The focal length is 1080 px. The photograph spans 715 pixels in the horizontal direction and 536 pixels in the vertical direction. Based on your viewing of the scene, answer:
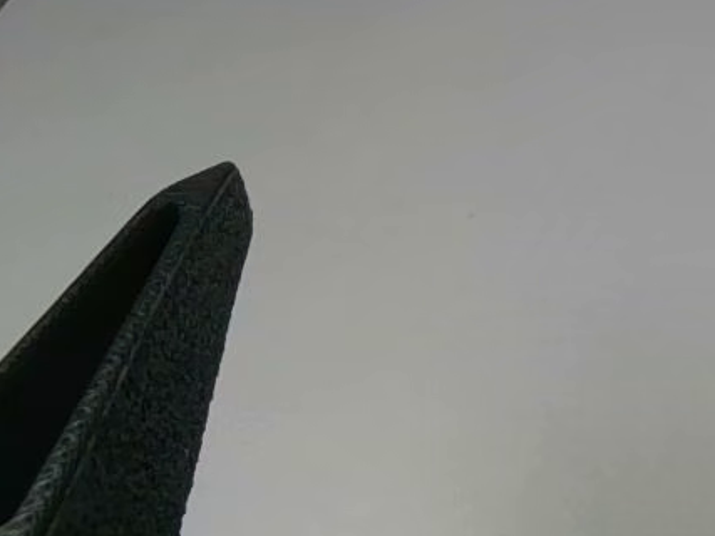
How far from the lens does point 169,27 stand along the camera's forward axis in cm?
45.2

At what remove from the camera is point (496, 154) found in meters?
0.340

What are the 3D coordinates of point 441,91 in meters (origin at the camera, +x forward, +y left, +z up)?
(0.374, -0.030, 0.061)

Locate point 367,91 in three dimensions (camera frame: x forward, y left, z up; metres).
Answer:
(0.385, -0.005, 0.062)

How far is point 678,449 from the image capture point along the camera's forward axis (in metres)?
0.244

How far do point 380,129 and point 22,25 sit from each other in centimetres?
19.2

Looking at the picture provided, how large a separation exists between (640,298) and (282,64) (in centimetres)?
18.5

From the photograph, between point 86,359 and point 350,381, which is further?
point 350,381

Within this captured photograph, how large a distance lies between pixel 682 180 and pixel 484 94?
0.084m

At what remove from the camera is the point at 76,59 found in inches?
17.71

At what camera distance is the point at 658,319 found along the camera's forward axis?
0.897 ft

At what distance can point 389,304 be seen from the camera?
1.002ft

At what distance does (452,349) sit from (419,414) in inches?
0.86

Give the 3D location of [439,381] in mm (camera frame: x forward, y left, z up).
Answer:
(280, -22, -29)

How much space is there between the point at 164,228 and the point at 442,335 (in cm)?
18.4

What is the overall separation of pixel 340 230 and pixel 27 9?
0.747 feet

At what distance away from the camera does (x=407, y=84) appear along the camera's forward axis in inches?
14.98

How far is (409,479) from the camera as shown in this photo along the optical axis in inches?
10.29

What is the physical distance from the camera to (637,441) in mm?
249
